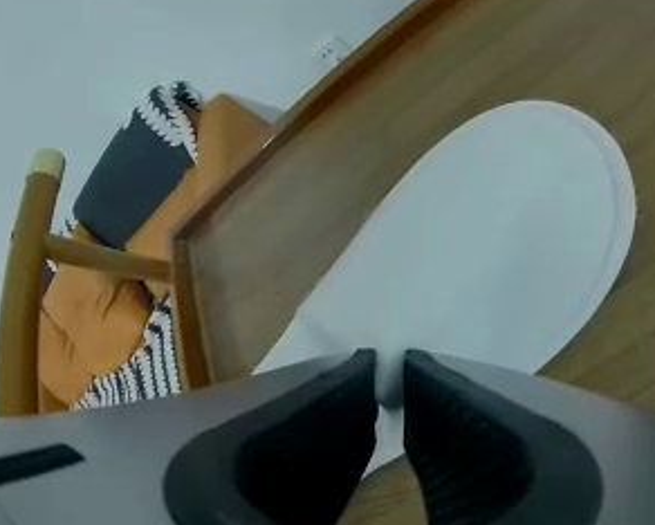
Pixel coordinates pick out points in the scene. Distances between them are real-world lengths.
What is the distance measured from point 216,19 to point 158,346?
81.0 centimetres

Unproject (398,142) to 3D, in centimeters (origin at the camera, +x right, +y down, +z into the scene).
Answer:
(4.0, -6.8, 18.2)

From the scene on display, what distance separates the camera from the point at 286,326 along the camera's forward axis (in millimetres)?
216

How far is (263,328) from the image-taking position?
228mm

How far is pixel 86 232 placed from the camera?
0.887 metres

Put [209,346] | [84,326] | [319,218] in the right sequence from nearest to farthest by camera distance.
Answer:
[319,218]
[209,346]
[84,326]

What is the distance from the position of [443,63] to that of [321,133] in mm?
94

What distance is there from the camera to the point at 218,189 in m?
0.272

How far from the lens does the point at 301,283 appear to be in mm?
213

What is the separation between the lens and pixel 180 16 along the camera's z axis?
547mm

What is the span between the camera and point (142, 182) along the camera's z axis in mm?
784

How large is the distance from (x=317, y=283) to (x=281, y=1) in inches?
25.36

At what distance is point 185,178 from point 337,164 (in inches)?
26.17

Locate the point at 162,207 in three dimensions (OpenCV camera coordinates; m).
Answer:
(-0.412, -0.123, 0.818)

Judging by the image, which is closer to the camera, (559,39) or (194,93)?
(559,39)

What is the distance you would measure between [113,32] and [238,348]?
0.690 metres

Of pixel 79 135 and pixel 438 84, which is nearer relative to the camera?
pixel 438 84

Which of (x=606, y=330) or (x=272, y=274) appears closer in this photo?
(x=606, y=330)

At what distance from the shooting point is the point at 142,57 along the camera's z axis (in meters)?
0.603

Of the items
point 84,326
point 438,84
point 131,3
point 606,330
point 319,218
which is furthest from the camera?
point 84,326

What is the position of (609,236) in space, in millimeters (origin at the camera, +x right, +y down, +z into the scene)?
(114, -6, 110)

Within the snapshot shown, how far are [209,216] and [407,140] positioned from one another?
184mm

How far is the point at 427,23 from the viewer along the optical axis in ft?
0.573
